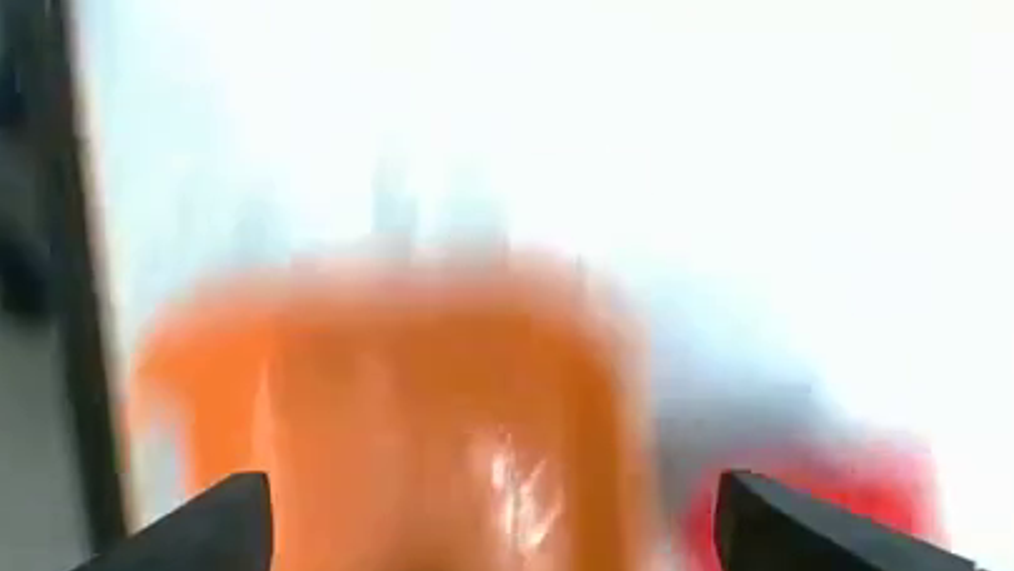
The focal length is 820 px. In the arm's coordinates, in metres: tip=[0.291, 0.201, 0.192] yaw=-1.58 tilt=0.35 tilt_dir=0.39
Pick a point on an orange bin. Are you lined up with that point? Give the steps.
Orange bin: pixel (411, 442)
Going straight down, the gripper lands at: (527, 397)
Offset right in the picture ~ -0.043 m
Offset up in the picture ~ -0.017 m
Picture right, in the arm's axes = (cos(yaw), sin(yaw)) = (cos(-1.58), sin(-1.58)) = (-0.009, -1.000)
Picture up, in the arm's axes = (-sin(yaw), cos(yaw)) = (1.000, -0.009)
Move = offset right * picture right + offset up * picture up = -0.043 * (-0.009, -1.000) + (-0.017) * (1.000, -0.009) = (-0.017, 0.043) m
Goal = tip + move = (0.291, 0.201) + (-0.017, 0.043) = (0.274, 0.244) m
Length of the move = sqrt((-0.017)**2 + 0.043**2) = 0.046 m
Lined up (within 0.02 m)? 0.046 >= 0.02, so no
